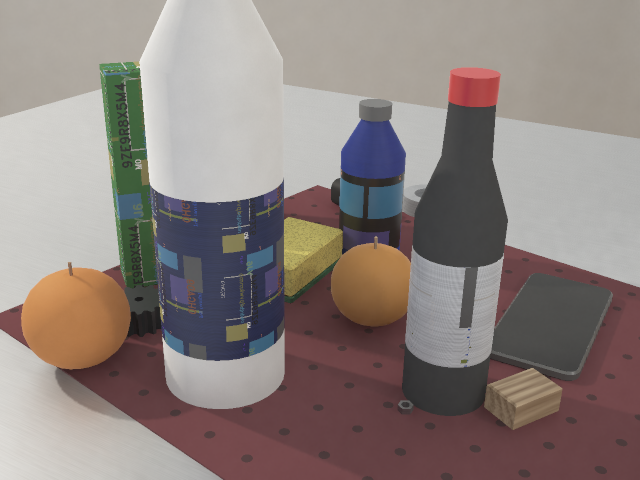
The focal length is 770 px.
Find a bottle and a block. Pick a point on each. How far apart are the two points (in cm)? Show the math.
Bottle: at (457, 257), depth ≈ 48.0 cm
Block: at (522, 398), depth ≈ 51.5 cm
Difference in the image plane ≈ 10.8 cm
Depth difference = 51.5 - 48.0 = 3.5 cm
Total distance = √(difference in the image plane² + depth difference²) = √(10.8² + 3.5²) = 11.4 cm
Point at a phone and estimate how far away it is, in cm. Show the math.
Position in the image: (551, 326)
Edges: (505, 311), (595, 337)
Size in pixels = √((595 - 505)² + (337 - 311)²) = 94 px
Physical size ≈ 7.4 cm
Distance from the camera = focal length · physical size / size in pixels = 770 · 7.4 / 94 = 60.6 cm
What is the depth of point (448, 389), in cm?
52.1
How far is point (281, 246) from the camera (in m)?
0.518
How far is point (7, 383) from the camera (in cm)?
55.9
